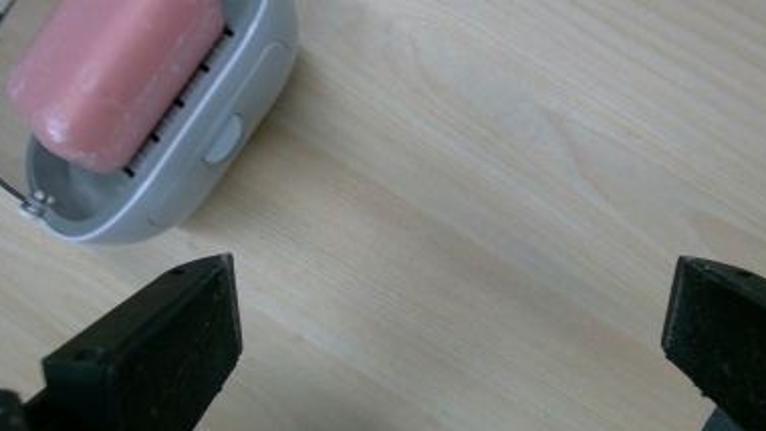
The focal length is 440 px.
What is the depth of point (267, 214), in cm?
20.6
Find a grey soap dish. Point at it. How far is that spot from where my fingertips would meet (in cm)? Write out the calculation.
Where the fingertips would meet: pixel (447, 266), depth ≈ 11.2 cm
Grey soap dish: pixel (228, 111), depth ≈ 16.5 cm
Ahead = object depth - fingertip depth = 16.5 - 11.2 = 5.3 cm
Right of the fingertips ≈ -7.8 cm
Down from the fingertips ≈ -5.6 cm
Total distance = √(ahead² + right² + down²) = √(5.3² + (-7.8)² + (-5.6)²) = 11.0 cm
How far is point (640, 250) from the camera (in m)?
0.206
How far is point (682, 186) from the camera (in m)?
0.205
